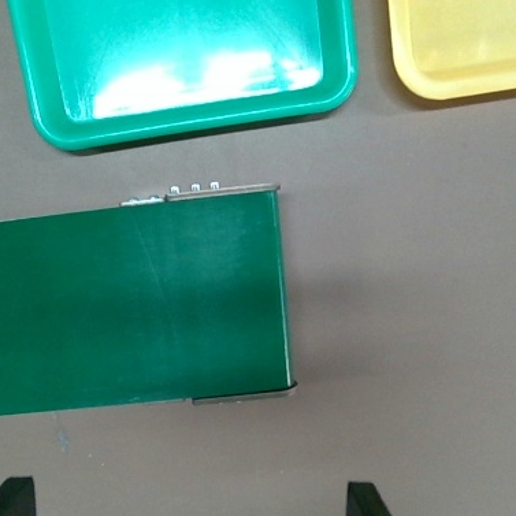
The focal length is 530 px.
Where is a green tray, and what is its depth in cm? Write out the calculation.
Position in the image: (134, 54)
Edge pixels: (21, 60), (353, 60)
Size in pixels = 353 - 21 = 332 px
Physical size ≈ 25.2 cm
Distance = focal length * physical size / size in pixels = 530 * 25.2 / 332 = 40.2 cm
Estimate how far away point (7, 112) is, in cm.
43.1
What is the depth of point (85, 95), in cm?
42.7
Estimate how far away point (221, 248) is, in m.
0.383
